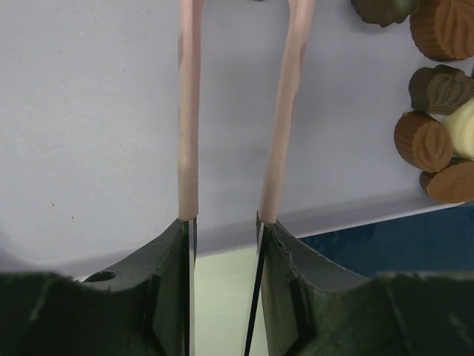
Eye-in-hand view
Question: Find the chocolate located at (441, 88) in the image. Is the tray located at (47, 74) to the right or left of it?
Answer: left

Question: Is a 9.8 centimeters forward movement of the gripper going to undershoot the chocolate located at (441, 88) with the fingertips? Answer yes or no.
Answer: no

